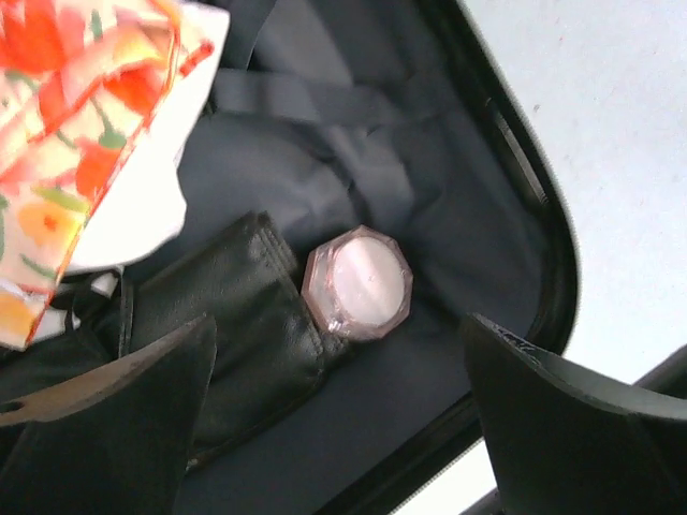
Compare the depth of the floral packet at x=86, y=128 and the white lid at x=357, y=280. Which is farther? The white lid is more distant.
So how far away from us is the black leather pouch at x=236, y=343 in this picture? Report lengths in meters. The camera is 0.252 meters from the black leather pouch at x=236, y=343.
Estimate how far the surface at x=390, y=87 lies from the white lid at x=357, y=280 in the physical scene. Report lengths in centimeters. It comes to 11.0 centimeters.
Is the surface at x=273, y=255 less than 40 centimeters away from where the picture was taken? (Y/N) Y
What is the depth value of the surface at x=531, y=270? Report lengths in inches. That's 8.4 inches.
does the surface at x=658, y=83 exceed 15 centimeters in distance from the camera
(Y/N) Y
